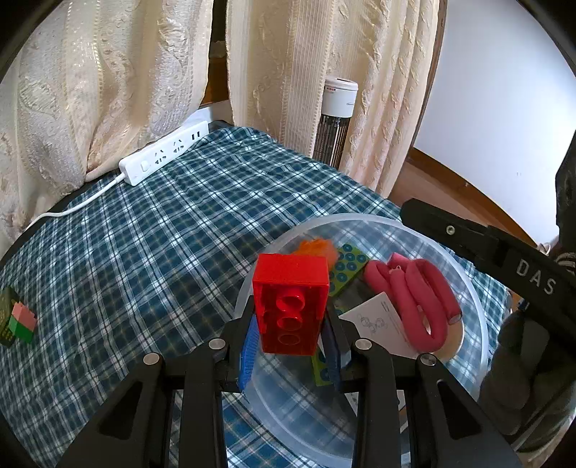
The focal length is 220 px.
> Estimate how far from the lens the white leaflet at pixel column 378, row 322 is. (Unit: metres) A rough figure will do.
0.14 metres
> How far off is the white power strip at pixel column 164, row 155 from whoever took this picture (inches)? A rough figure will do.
12 inches
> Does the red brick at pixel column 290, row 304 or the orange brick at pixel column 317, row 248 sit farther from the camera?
the orange brick
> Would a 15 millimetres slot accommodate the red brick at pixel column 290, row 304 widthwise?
no
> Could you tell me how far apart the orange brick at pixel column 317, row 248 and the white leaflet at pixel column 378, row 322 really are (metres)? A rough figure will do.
0.08 metres
